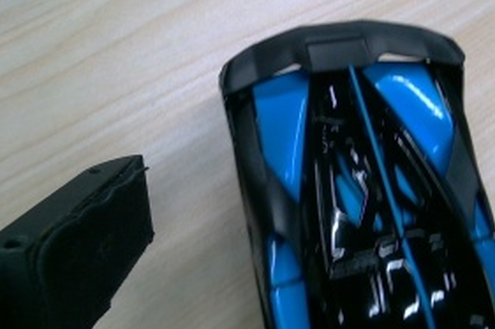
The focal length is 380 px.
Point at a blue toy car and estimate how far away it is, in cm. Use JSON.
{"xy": [384, 282], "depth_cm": 8.5}
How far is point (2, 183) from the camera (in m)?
0.113
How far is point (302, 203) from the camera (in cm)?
9.2
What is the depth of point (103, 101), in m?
0.126
